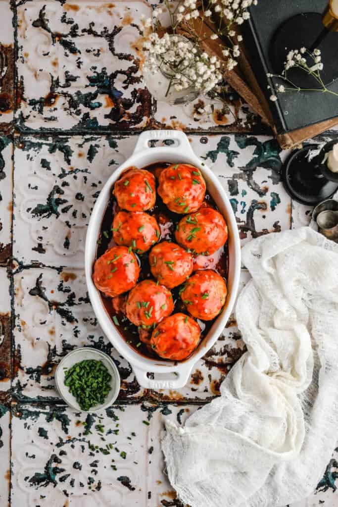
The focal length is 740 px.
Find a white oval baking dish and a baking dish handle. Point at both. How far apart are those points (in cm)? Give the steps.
White oval baking dish: at (234, 258), depth ~ 80.8 cm
Baking dish handle: at (163, 137), depth ~ 80.6 cm
Difference across the image ~ 15.3 cm
Depth difference = 80.8 - 80.6 = 0.2 cm
Total distance = sqrt(difference across the image**2 + depth difference**2) = sqrt(15.3**2 + 0.2**2) = 15.3 cm
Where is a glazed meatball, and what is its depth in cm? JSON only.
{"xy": [202, 231], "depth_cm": 78.7}
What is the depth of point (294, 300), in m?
0.855
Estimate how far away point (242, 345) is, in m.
0.880
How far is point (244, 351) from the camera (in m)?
0.881
